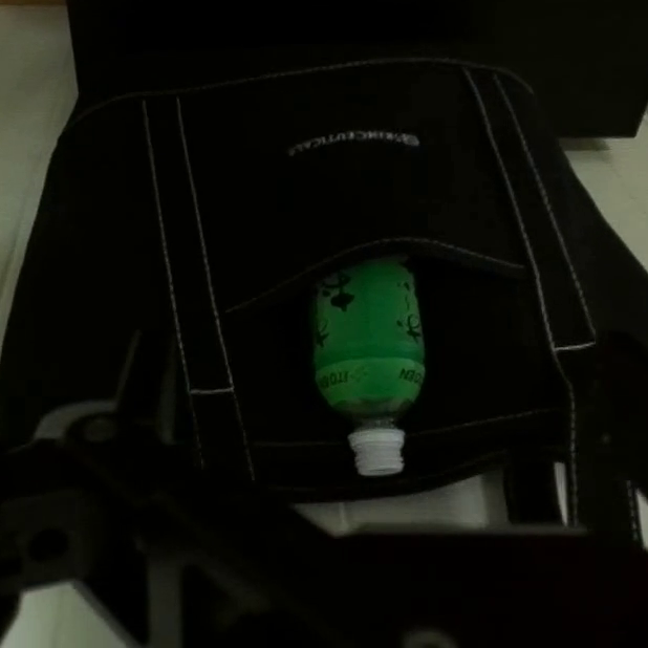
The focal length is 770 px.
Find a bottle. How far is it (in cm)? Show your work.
Pixel: (369, 339)
Edge pixels: (366, 261), (371, 477)
Apparent size = sqrt((371 - 366)^2 + (477 - 261)^2) = 216 px
True size ≈ 12.3 cm
Depth = focal length * true size / apparent size = 770 * 12.3 / 216 = 43.8 cm
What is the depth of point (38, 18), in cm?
106.6
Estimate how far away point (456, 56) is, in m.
0.574
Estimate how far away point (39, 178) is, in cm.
76.2
